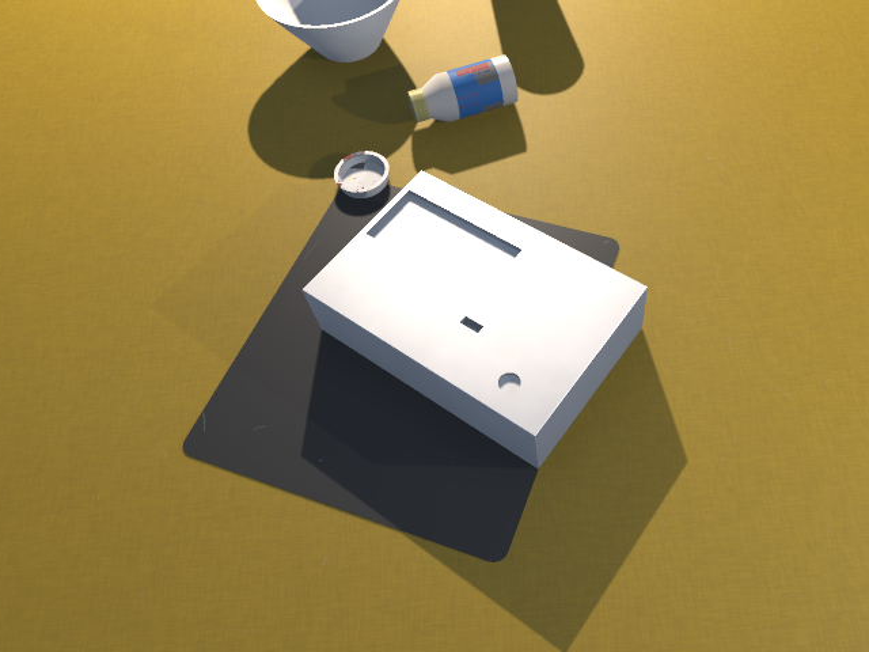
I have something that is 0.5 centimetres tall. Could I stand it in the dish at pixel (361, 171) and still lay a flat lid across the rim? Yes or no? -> yes
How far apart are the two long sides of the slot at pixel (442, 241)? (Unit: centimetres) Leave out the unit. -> 5.5
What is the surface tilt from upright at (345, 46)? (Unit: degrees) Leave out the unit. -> 31
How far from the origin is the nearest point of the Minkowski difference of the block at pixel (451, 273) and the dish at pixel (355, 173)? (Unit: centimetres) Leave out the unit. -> 5.5
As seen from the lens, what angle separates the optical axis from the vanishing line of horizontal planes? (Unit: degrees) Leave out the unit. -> 56
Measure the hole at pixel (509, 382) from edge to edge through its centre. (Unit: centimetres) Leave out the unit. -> 1.6
